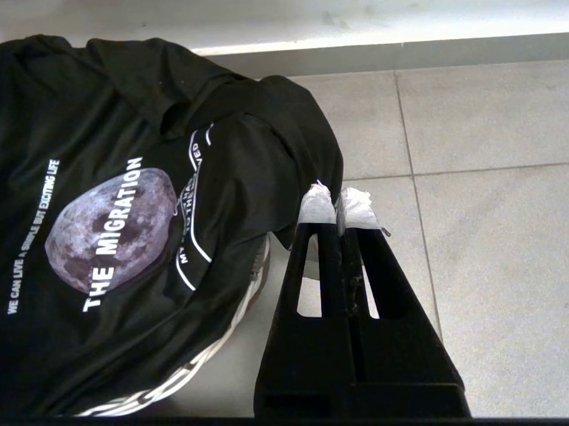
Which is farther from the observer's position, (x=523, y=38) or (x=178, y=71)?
(x=523, y=38)

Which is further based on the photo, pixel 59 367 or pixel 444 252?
pixel 444 252

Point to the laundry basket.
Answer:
(205, 355)

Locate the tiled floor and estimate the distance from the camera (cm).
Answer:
(513, 236), 63.5 cm

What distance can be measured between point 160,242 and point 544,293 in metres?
0.61

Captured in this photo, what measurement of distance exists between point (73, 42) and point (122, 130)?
1.296 ft

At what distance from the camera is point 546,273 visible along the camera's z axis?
61.3 centimetres

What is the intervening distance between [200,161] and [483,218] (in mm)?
540

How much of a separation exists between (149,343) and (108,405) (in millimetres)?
56

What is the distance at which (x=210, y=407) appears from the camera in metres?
0.61

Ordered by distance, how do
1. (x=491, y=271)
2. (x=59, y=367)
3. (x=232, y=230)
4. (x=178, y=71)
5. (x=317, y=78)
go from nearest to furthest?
1. (x=232, y=230)
2. (x=59, y=367)
3. (x=178, y=71)
4. (x=491, y=271)
5. (x=317, y=78)

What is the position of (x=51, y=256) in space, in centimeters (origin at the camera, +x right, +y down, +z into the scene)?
(-20.4, 3.8, 34.4)

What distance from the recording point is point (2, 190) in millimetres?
367

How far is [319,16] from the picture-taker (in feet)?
2.09

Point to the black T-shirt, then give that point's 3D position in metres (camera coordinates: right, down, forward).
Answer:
(98, 225), at (-0.167, 0.011, 0.352)

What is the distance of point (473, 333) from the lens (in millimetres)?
594

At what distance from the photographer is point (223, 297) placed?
0.29 meters

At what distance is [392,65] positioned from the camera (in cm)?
74.0

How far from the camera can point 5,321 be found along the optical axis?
1.089ft

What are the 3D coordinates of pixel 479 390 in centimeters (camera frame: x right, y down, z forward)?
(30.0, 27.3, 56.8)
